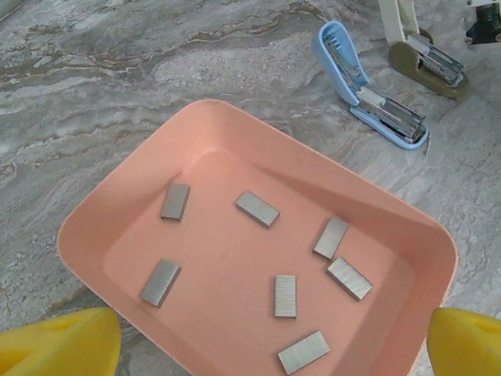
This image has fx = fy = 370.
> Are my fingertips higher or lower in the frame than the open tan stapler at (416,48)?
lower
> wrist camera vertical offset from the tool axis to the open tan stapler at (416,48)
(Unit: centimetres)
4.6 cm up
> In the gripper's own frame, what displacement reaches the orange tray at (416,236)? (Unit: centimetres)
8.2 cm to the right / 4.5 cm down / 11.3 cm forward
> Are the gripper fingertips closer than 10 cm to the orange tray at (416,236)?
no
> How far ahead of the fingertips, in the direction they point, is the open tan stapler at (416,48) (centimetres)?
about 24.2 cm
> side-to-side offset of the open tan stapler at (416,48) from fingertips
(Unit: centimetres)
11.2 cm to the right
